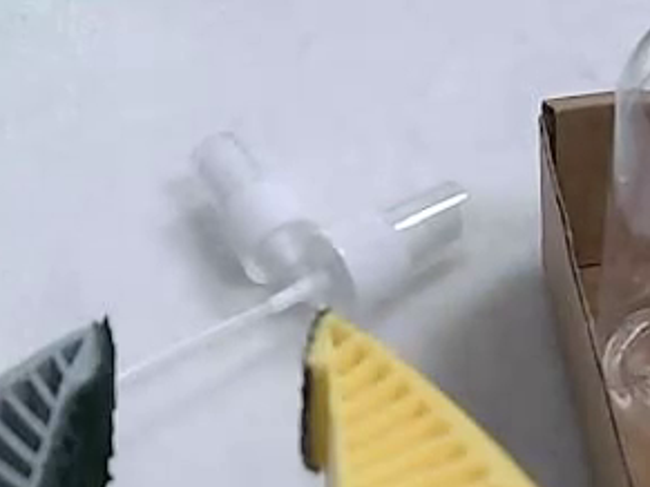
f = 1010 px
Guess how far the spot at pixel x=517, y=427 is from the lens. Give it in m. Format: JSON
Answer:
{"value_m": 0.248}
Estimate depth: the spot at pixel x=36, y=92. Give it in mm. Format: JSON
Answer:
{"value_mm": 361}
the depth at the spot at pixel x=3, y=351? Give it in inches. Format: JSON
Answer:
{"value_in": 11.1}
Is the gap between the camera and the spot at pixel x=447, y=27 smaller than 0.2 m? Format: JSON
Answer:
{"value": false}
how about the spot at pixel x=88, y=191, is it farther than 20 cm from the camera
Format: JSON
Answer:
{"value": true}
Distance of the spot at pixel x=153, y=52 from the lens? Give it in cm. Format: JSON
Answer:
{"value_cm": 36.7}
